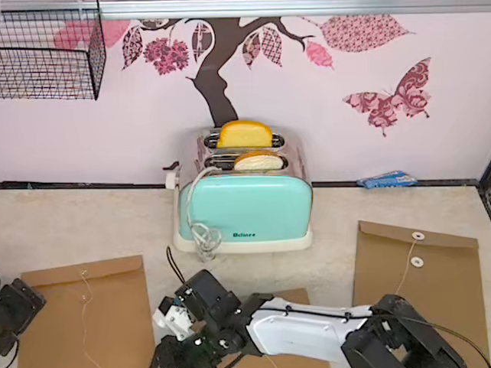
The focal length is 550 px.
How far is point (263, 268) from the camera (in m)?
1.091
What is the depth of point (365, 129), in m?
1.178
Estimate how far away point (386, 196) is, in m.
1.222
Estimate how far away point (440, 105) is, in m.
1.125
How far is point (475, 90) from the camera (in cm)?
110.7
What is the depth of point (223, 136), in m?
1.047
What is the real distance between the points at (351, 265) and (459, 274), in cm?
20.4
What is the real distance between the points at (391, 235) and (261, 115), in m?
0.364
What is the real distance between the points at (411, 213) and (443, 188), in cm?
12.4
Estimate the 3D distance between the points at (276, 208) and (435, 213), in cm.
40.9
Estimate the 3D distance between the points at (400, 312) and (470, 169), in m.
0.817
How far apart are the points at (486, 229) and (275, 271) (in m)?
0.468
